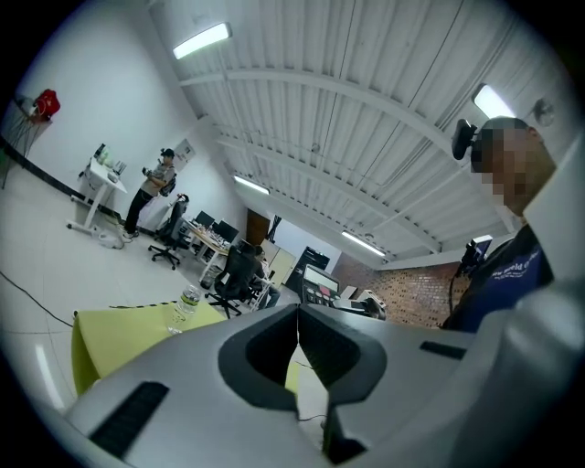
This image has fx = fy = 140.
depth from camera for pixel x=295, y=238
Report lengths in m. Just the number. 7.01
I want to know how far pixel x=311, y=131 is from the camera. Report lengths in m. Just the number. 1.99
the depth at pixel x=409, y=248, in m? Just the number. 3.25
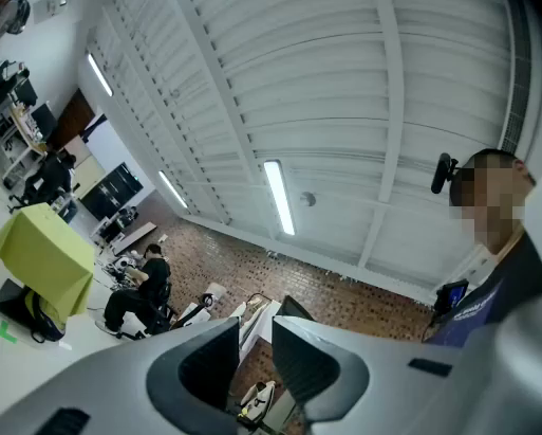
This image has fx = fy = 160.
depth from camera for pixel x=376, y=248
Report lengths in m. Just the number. 2.56
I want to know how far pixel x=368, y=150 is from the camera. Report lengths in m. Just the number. 1.73
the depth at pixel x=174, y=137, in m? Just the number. 2.97
